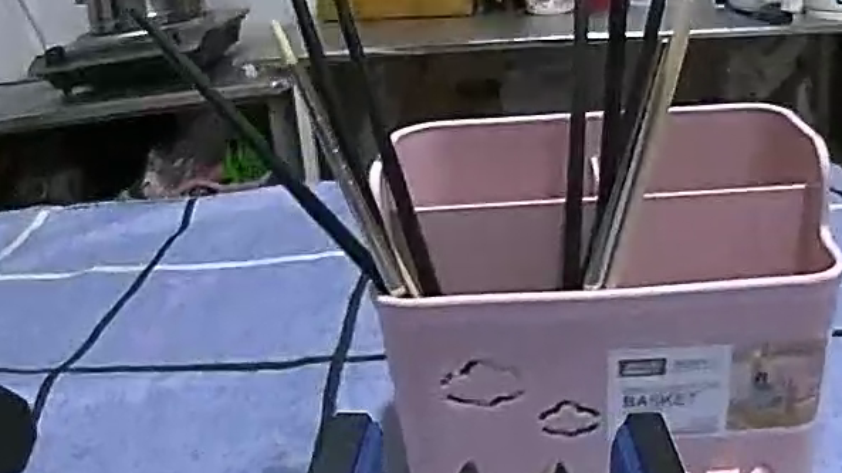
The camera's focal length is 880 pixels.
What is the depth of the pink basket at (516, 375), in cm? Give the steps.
Real size ≈ 13.5 cm
Edge pixels: (388, 356), (829, 329)
Size in pixels = √((829 − 388)² + (356 − 329)²) = 442 px
Depth = focal length × real size / size in pixels = 880 × 13.5 / 442 = 26.9 cm
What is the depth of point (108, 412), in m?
0.403
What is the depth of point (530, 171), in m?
0.334
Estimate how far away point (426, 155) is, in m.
0.331
